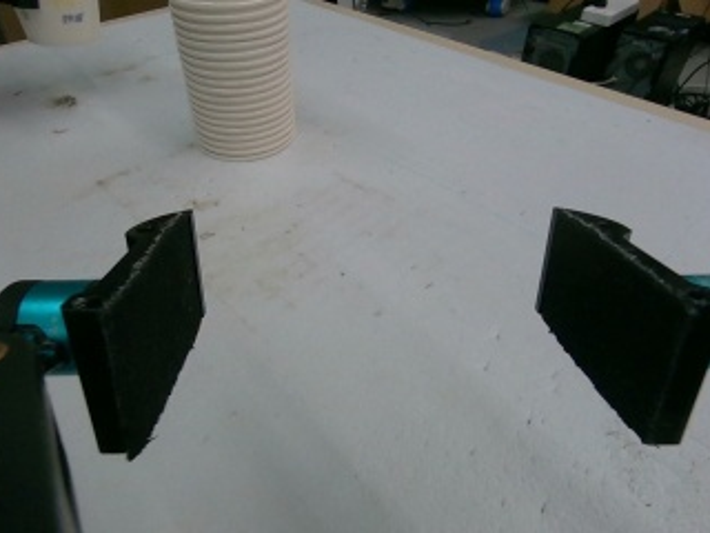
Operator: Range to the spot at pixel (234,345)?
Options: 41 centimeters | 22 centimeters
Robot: 22 centimeters
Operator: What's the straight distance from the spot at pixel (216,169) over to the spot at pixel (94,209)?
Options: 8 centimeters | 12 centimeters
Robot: 8 centimeters
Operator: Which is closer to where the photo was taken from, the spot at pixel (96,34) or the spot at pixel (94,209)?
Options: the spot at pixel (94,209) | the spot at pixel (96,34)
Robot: the spot at pixel (94,209)
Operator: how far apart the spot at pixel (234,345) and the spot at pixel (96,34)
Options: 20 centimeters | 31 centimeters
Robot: 31 centimeters
